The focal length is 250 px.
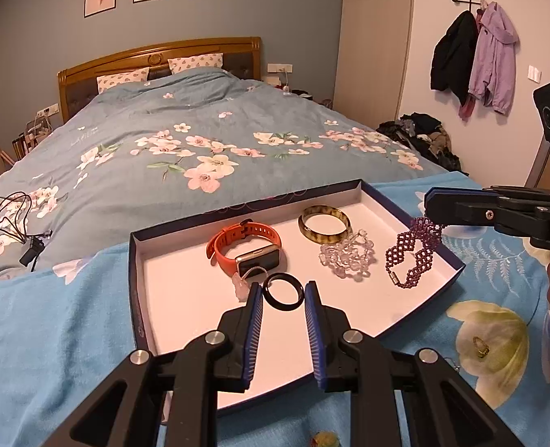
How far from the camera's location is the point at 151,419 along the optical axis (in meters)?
0.049

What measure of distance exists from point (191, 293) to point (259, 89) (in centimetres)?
162.2

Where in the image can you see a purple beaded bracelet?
(413, 253)

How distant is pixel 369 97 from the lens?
195.9 centimetres

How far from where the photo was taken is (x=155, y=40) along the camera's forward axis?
1480 mm

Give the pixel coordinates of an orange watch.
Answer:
[245, 248]

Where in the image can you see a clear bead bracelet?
[346,259]

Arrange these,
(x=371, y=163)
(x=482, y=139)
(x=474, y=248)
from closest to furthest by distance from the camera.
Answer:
(x=474, y=248) → (x=371, y=163) → (x=482, y=139)

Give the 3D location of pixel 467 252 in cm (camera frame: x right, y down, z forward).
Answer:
(25.8, 3.9, 26.4)

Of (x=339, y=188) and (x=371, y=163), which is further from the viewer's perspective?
(x=371, y=163)

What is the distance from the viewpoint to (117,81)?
1.394 metres

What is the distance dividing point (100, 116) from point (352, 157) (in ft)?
4.382

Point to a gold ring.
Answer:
(480, 346)

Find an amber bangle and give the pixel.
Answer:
(323,224)

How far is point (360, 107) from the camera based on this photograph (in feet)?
6.959

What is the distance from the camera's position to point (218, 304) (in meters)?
0.205

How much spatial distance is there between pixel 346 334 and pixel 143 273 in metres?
0.214

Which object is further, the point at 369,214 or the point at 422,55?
the point at 422,55

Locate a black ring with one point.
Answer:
(283, 291)

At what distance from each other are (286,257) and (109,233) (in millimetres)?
311

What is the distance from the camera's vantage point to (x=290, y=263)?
247 millimetres

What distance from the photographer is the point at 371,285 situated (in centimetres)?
22.7

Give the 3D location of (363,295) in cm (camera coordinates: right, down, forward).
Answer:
(8.2, 6.8, 21.8)
